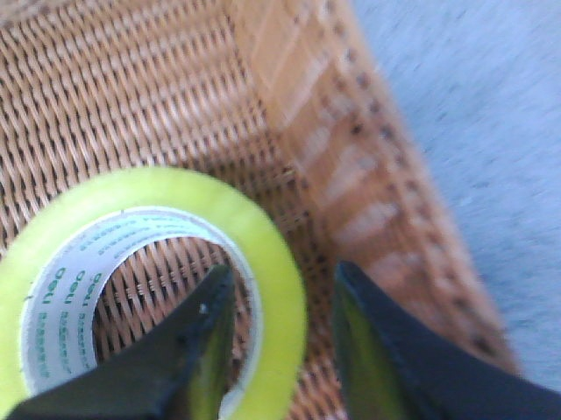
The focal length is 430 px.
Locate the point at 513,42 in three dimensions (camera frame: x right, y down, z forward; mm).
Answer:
(123, -80, 231)

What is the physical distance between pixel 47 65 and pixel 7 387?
0.155 meters

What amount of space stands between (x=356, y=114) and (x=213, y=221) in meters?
0.066

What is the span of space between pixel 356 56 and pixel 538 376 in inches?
6.40

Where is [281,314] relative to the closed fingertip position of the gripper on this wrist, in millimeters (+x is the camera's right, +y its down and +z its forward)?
(1, 8, 27)

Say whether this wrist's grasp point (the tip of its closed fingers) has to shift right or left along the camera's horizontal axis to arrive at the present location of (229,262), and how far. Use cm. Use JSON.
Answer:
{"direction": "left", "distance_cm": 2.3}

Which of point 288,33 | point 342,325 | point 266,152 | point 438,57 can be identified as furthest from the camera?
point 438,57

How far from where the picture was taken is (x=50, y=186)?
206 mm

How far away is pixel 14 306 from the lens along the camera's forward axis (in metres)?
0.145

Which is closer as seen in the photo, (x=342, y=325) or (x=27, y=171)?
(x=342, y=325)

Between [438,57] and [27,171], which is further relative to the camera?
[438,57]

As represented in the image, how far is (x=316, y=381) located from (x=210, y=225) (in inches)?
3.44

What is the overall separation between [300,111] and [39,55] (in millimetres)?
140

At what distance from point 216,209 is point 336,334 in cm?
6.5

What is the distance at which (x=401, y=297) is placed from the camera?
0.534 ft

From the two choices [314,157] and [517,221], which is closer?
[314,157]

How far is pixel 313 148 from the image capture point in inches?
7.37

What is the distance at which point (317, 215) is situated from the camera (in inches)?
7.70

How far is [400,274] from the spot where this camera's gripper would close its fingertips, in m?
0.063

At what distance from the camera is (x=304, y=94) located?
0.183 meters

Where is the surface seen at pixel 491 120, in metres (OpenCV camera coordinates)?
(0.107, -0.037, 0.222)

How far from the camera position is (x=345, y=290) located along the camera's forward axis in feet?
0.317

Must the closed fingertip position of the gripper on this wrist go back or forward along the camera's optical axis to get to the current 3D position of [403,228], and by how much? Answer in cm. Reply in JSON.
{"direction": "forward", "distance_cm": 3.8}

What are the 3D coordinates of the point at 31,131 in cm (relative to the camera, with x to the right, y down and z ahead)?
(-12.2, -3.0, 21.3)

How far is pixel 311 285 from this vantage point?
0.190 metres

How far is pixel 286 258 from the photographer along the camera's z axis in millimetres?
148

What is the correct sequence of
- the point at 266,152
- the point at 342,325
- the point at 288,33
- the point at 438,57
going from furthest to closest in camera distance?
the point at 438,57 → the point at 266,152 → the point at 288,33 → the point at 342,325
